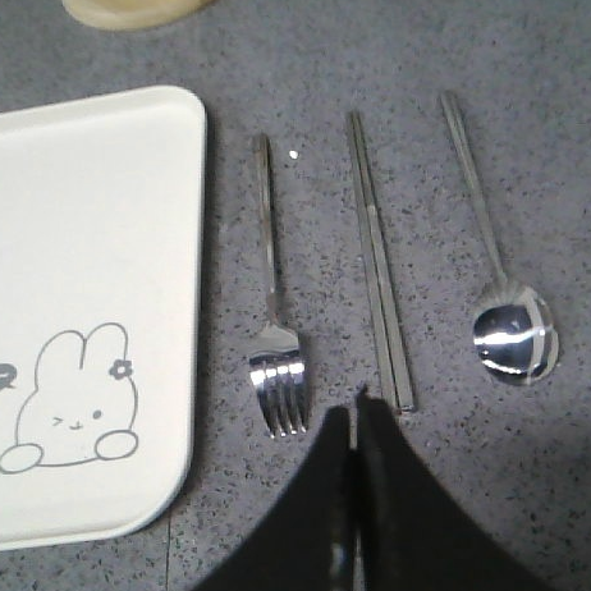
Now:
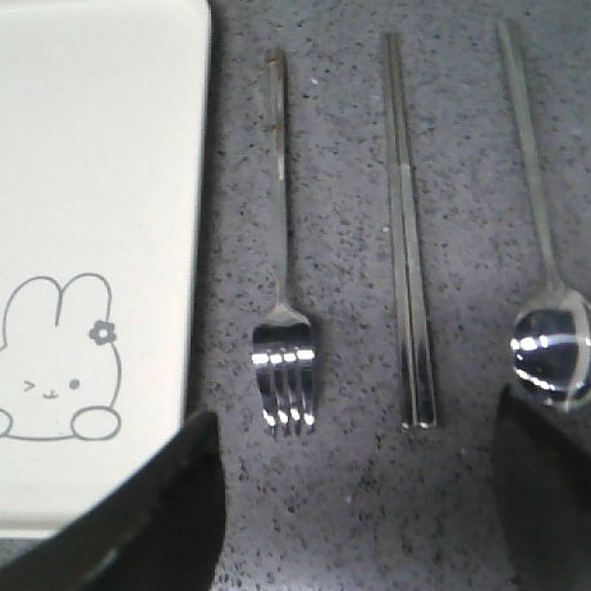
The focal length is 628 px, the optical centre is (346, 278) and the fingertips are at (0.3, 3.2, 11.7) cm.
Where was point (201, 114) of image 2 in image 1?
[200, 189]
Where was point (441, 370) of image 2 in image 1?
[416, 364]
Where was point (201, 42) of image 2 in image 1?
[198, 136]
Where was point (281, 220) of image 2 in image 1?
[270, 262]
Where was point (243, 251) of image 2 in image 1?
[239, 290]
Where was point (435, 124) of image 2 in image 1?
[395, 174]
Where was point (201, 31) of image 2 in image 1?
[198, 127]
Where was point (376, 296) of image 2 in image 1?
[355, 311]
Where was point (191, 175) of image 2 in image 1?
[192, 237]
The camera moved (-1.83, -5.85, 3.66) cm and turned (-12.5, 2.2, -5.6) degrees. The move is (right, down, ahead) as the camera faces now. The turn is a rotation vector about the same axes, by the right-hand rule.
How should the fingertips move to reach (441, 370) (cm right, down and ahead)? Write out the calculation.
Match in image 1: (416, 364)
Lens distortion: small
With the camera's turn undone = (416, 364) rotated by (12.5, -2.2, 5.6) degrees = (389, 232)
Shift in y = 232 - 370 = -138 px
Pixels from centre = 232 - 278 = -46 px
Depth = (focal length × move down - pixels from centre × move ahead) / shift = (628 × (-5.85) - (-46) × 3.66) / (-138) = (-3673.8 - (-168.36)) / (-138) = -3505.44 / (-138) = 25.4 cm
Right of the camera = (x - centre x) × depth / focal length = (441 - 346) × 25.4 / 628 = 3.8 cm
Down from the camera = (y - centre y) × depth / focal length = (370 - 278) × 25.4 / 628 = 3.7 cm
From the fingertips = (right, down, depth) - fingertips = (3.8, 3.7, 25.4) - (0.3, 3.2, 11.7) = (3.5, 0.5, 13.7) cm
Would the fingertips close on that exact spot? no
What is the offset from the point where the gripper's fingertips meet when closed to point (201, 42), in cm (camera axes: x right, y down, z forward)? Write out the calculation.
Match in image 1: (198, 136)
Lens distortion: small
With the camera's turn undone = (198, 136) rotated by (12.5, -2.2, 5.6) degrees = (182, -37)
Shift in y = -37 - 42 = -79 px
Pixels from centre = -37 - 278 = -315 px
Depth = (focal length × move down - pixels from centre × move ahead) / shift = (628 × (-5.85) - (-315) × 3.66) / (-79) = (-3673.8 - (-1152.9)) / (-79) = -2520.9 / (-79) = 31.9 cm
Right of the camera ≈ -7.3 cm
Down from the camera ≈ -11.8 cm
From the fingertips = (right, down, depth) - fingertips = (-7.3, -11.8, 31.9) - (0.3, 3.2, 11.7) = (-7.6, -15.0, 20.2) cm
Would the fingertips close on that exact spot? no
